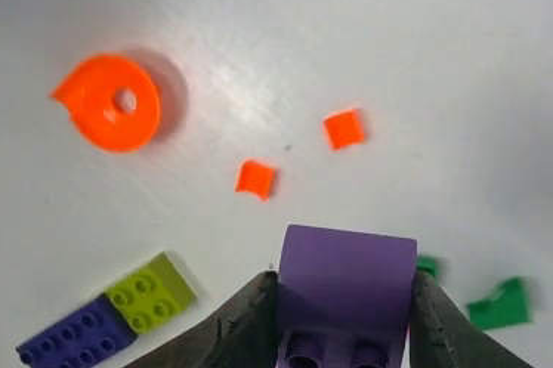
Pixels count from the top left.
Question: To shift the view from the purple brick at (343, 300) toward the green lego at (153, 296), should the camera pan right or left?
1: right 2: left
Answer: 2

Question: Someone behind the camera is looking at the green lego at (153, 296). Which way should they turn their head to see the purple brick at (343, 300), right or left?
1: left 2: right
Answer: 2

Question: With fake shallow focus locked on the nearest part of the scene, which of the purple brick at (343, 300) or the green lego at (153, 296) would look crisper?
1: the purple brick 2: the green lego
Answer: 1

